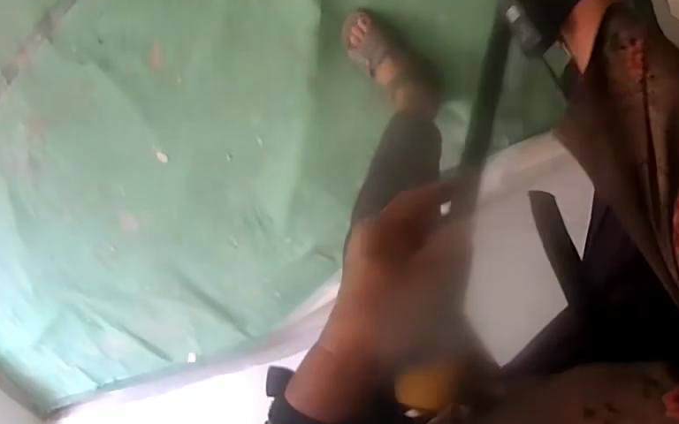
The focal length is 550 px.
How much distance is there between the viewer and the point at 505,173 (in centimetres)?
98.9

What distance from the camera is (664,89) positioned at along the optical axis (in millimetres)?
287

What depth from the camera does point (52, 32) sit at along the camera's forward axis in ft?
3.488

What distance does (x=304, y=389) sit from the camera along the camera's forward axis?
32.1cm

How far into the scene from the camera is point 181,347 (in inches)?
72.84

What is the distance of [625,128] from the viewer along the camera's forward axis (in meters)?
0.305

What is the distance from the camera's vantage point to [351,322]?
321 mm

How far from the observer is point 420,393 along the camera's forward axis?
33.0cm
